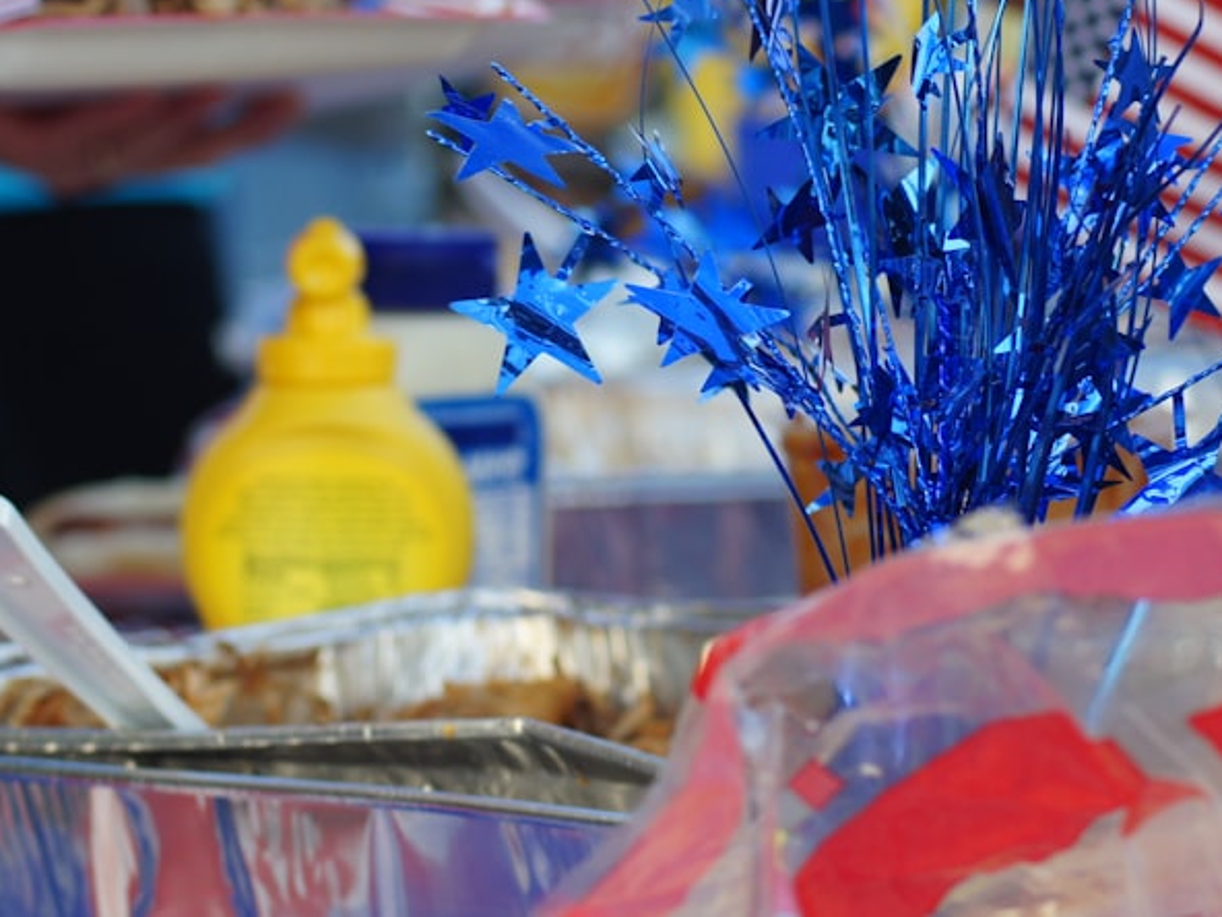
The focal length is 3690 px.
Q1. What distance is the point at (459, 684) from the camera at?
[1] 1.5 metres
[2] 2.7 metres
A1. [1]

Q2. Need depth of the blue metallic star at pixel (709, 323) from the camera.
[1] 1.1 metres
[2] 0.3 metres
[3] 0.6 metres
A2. [1]

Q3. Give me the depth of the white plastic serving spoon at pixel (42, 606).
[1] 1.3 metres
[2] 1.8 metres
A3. [1]

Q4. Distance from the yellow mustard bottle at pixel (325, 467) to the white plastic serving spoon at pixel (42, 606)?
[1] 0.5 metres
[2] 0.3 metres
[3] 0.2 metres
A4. [2]

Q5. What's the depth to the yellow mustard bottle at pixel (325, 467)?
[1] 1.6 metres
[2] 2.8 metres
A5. [1]

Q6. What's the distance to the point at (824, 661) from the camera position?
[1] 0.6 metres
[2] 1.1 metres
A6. [2]

